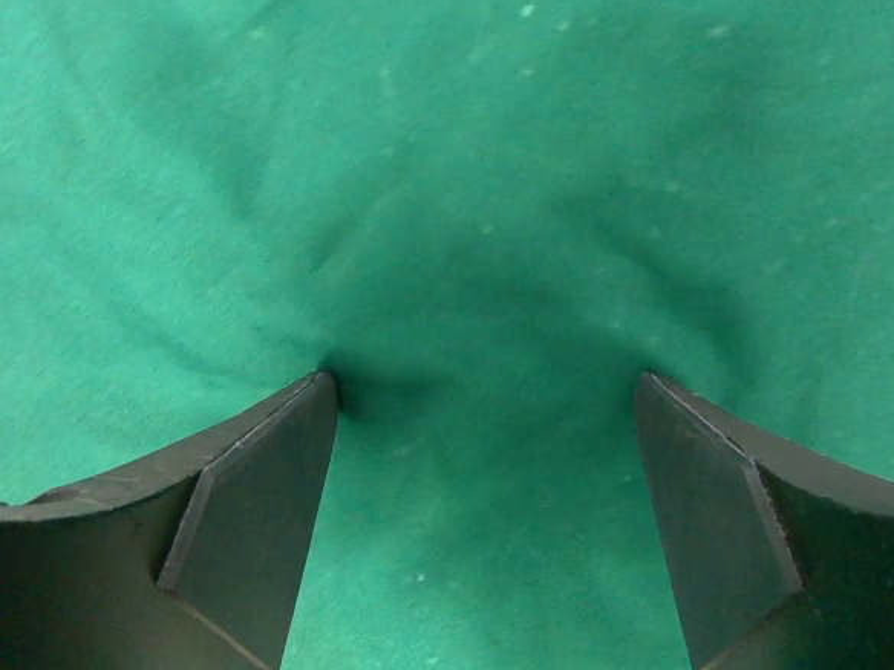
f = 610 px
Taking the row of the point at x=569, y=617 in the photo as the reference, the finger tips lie above it.
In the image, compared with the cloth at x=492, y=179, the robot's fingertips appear lower.
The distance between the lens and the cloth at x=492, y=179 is 14.0 cm.
